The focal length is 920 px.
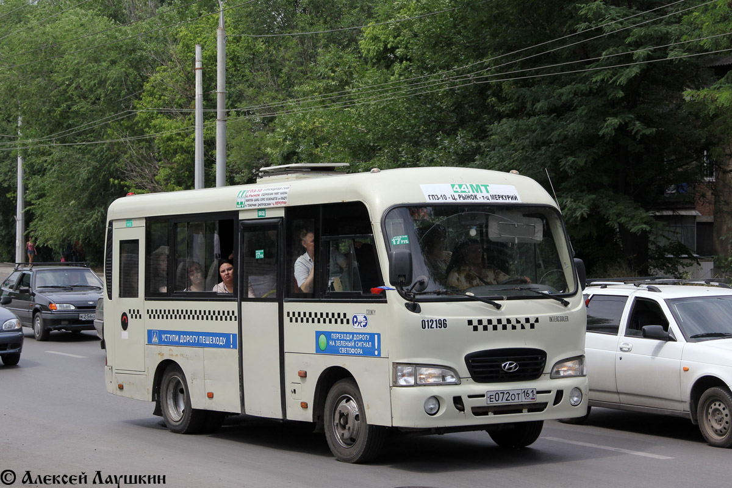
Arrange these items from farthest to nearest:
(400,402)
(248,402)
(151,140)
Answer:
(151,140) > (248,402) > (400,402)

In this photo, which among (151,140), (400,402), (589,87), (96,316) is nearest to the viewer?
(400,402)

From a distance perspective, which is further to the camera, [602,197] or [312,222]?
[602,197]

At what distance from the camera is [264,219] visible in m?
9.89

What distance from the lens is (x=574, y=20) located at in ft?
76.1

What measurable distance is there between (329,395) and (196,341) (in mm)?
2412

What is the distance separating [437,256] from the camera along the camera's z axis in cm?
843

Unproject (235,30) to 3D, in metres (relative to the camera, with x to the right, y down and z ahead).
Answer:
(-7.00, -11.49, 49.34)

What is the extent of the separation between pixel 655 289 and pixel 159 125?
119 feet

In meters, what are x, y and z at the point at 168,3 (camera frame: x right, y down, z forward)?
(-13.55, -16.49, 63.06)

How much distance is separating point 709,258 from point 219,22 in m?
18.4

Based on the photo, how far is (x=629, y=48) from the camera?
2181 cm

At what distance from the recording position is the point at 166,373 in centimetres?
1133

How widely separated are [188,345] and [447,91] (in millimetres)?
19692

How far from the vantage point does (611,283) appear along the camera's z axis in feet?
39.4

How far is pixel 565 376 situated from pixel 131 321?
5754 mm

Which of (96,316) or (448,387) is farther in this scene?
(96,316)

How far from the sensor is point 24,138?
2105 inches

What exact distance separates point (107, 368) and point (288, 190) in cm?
430

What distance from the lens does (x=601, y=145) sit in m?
22.8

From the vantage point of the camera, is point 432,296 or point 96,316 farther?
point 96,316

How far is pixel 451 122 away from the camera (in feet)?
99.1

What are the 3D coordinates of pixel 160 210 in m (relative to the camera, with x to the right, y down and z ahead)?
(-2.56, -0.41, 11.45)
